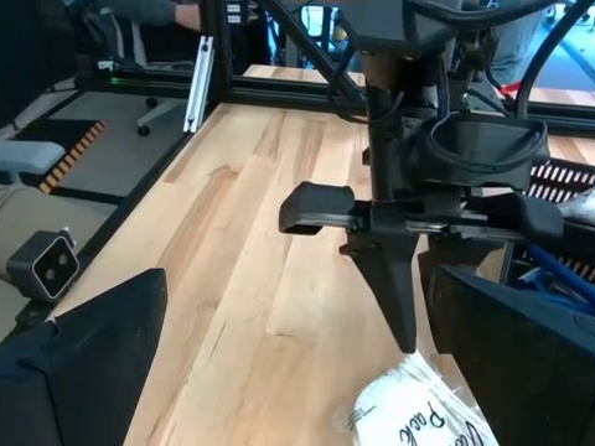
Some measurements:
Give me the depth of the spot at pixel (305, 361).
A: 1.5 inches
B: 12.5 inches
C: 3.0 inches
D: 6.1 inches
B: 12.5 inches
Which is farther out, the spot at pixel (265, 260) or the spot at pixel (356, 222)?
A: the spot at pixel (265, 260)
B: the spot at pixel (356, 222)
A: the spot at pixel (265, 260)
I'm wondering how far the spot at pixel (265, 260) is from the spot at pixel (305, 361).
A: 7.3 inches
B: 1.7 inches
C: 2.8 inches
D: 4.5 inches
D: 4.5 inches
